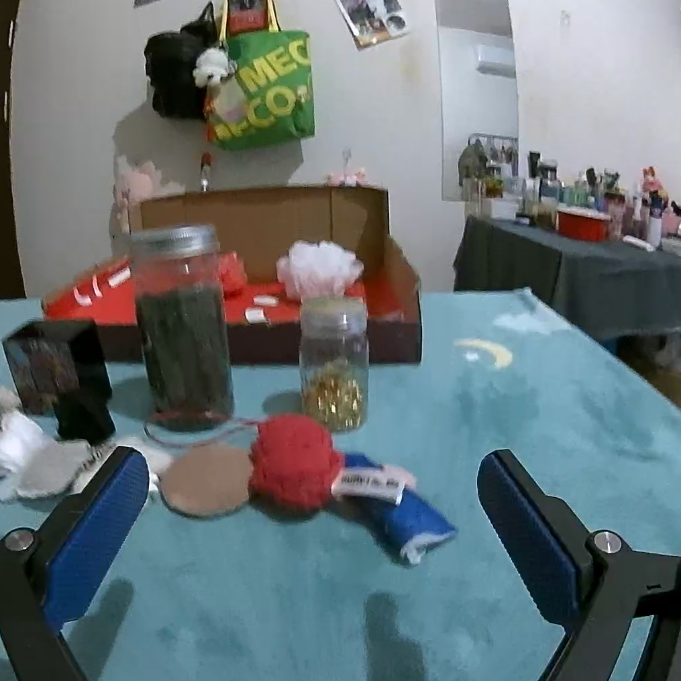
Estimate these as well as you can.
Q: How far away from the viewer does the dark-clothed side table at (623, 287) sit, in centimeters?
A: 72.4 cm
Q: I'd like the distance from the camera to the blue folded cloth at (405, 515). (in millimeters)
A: 165 mm
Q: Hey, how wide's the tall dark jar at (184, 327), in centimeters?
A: 5.4 cm
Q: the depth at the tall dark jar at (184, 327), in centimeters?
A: 23.4 cm
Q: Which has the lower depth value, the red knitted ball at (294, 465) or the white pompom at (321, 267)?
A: The red knitted ball
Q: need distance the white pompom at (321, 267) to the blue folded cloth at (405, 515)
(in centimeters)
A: 34.9 cm
